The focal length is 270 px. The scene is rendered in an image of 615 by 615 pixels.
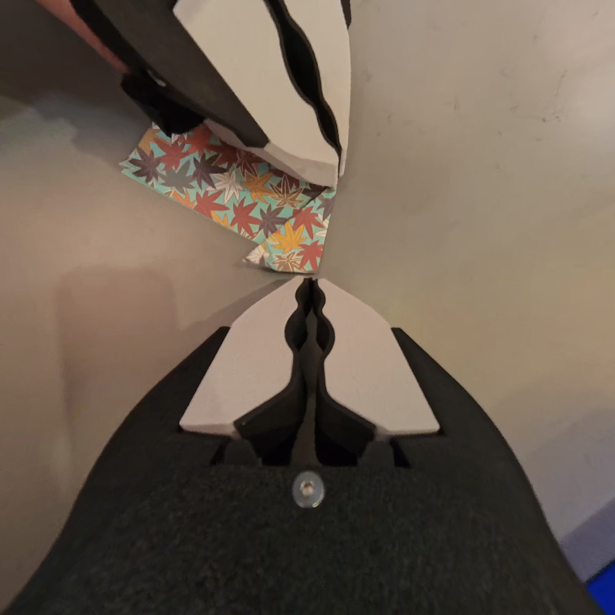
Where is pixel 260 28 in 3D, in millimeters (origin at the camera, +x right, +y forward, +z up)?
(-14, 82, 86)

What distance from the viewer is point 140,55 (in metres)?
0.066

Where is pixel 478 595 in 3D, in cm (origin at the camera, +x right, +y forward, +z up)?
(2.5, 3.8, -4.1)

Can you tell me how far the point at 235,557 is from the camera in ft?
0.138

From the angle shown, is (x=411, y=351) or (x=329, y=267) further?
(x=329, y=267)

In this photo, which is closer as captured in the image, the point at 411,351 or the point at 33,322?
the point at 411,351

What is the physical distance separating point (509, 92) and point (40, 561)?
35.6 cm

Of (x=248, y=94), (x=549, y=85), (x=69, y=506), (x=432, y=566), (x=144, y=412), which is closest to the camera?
(x=432, y=566)

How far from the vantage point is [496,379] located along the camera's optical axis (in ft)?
0.513

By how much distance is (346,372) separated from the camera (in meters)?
0.078

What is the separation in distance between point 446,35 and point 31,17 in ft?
0.748

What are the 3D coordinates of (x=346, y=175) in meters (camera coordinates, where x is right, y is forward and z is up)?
(0.022, 0.151, 0.076)

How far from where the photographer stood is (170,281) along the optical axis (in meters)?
0.135

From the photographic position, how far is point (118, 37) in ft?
0.209

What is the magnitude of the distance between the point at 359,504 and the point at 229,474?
0.025 metres

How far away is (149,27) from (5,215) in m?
0.123

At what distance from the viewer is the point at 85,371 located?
0.128 m

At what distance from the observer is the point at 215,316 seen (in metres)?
0.138

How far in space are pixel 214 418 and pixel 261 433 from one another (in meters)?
0.012

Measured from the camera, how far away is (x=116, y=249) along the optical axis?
133mm

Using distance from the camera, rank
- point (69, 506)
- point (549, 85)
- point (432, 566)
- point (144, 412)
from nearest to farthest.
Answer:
point (432, 566), point (144, 412), point (69, 506), point (549, 85)

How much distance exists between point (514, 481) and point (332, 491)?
1.50 inches

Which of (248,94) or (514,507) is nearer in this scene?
(514,507)
